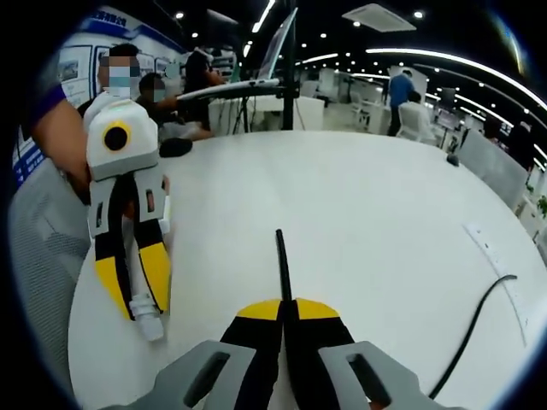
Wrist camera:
Query: Between the spot at [352, 164] and the spot at [373, 73], which is at greater depth?
Result: The spot at [373, 73].
Query: hey which is further back, the spot at [414, 125] or the spot at [310, 283]
Result: The spot at [414, 125].
Query: Straight-line distance, the spot at [352, 164] to the spot at [310, 283] (inches)?
Result: 10.3 inches.
Query: Measure the straight-line distance from the spot at [373, 73] to the spot at [171, 330]. Use inches.
Result: 251.4 inches.
Query: camera to the spot at [171, 330] distance pls
Use inches.
Result: 3.8 inches.
Query: Straight-line distance, the spot at [170, 331] to the spot at [414, 125] (inches)?
Result: 112.2 inches.
Query: How far away from the viewer does the spot at [335, 306] sit (inches)?
Result: 4.8 inches.
Query: How far from the camera would you say the spot at [170, 331] is (inches)?
Result: 3.8 inches.
